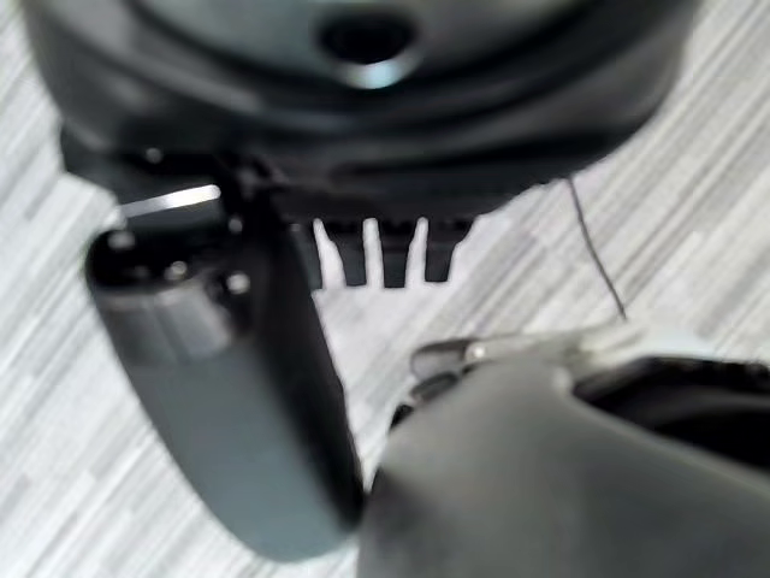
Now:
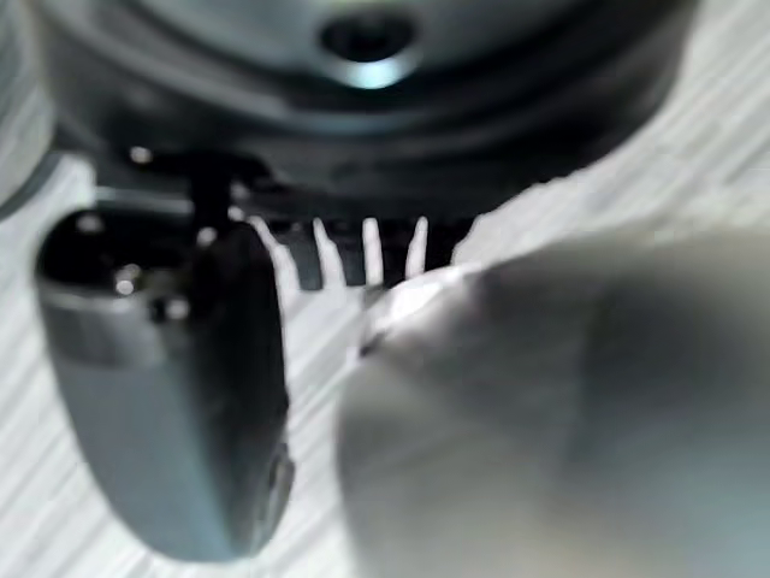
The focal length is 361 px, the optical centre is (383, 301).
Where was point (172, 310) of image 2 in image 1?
moved
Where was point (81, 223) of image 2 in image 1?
on the gripper
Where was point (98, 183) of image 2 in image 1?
on the gripper
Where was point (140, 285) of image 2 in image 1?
moved
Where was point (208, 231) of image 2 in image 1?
on the gripper
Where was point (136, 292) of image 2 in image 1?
moved
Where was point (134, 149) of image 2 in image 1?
on the gripper
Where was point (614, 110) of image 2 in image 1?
on the gripper
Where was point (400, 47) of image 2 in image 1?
on the gripper
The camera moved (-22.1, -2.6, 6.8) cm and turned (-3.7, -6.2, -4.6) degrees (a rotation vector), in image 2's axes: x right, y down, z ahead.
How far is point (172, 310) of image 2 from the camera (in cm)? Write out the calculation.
Same point in image 1: it moved, so can't triangulate
Depth: about 6.4 cm
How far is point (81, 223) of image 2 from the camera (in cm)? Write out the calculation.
Same point in image 1: it moves with the camera, so can't triangulate
Depth: about 6.5 cm
